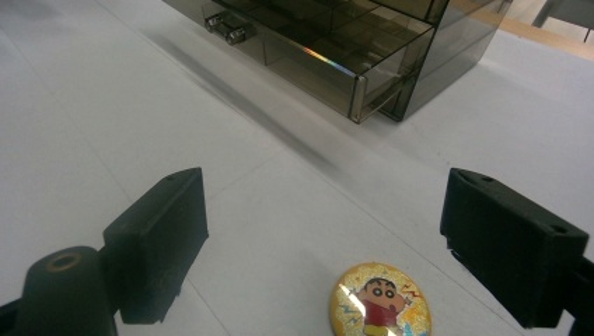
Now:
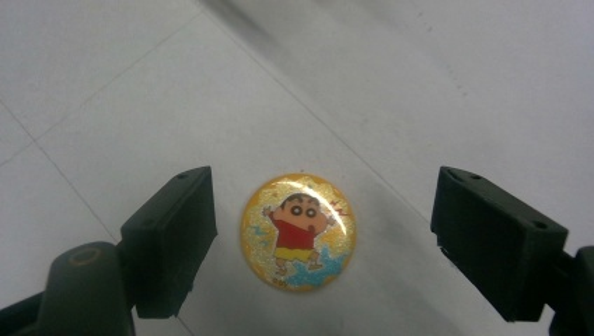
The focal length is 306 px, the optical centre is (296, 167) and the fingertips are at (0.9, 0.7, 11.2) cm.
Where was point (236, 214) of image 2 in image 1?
[323, 298]
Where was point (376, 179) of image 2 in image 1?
[434, 270]
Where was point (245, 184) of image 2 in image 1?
[329, 271]
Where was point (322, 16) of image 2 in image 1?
[370, 154]
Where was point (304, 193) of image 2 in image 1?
[381, 278]
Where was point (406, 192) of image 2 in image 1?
[463, 281]
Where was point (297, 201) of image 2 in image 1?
[377, 284]
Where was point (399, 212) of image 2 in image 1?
[461, 297]
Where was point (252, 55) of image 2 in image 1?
[324, 178]
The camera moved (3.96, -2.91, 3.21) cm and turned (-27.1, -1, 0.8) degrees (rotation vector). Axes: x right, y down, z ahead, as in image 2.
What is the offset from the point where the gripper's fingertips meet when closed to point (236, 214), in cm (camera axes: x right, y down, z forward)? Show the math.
Same point in image 1: (323, 298)
Lens distortion: small
With the camera's turn undone = (323, 298) rotated by (27.1, 1, -0.8) degrees = (327, 146)
Disparity in x = 327 − 236 = 91 px
Pixels from centre = 327 − 296 = 31 px
Depth = (focal length × move right − pixels from centre × move ahead) / disparity = (306 × 3.96 − 31 × 3.21) / 91 = (1211.76 − 99.51) / 91 = 1112.25 / 91 = 12.2 cm
Right of the camera = (x − centre x) × depth / focal length = (236 − 296) × 12.2 / 306 = -2.4 cm
Down from the camera = (y − centre y) × depth / focal length = (214 − 167) × 12.2 / 306 = 1.9 cm
Offset = (right, down, depth) − fingertips = (-2.4, 1.9, 12.2) − (0.9, 0.7, 11.2) = (-3.3, 1.2, 1.0) cm
Would the fingertips close on that exact spot? maybe
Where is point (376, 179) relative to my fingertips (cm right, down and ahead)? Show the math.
Same point in image 1: (434, 270)
Lens distortion: small
With the camera's turn undone = (434, 270) rotated by (27.1, 1, -0.8) degrees = (435, 120)
Disparity in x = 435 − 376 = 59 px
Pixels from centre = 435 − 296 = 139 px
Depth = (focal length × move right − pixels from centre × move ahead) / disparity = (306 × 3.96 − 139 × 3.21) / 59 = (1211.76 − 446.19) / 59 = 765.57 / 59 = 13.0 cm
Right of the camera = (x − centre x) × depth / focal length = (376 − 296) × 13.0 / 306 = 3.4 cm
Down from the camera = (y − centre y) × depth / focal length = (179 − 167) × 13.0 / 306 = 0.5 cm
Offset = (right, down, depth) − fingertips = (3.4, 0.5, 13.0) − (0.9, 0.7, 11.2) = (2.5, -0.2, 1.8) cm
Would the fingertips close on that exact spot? no
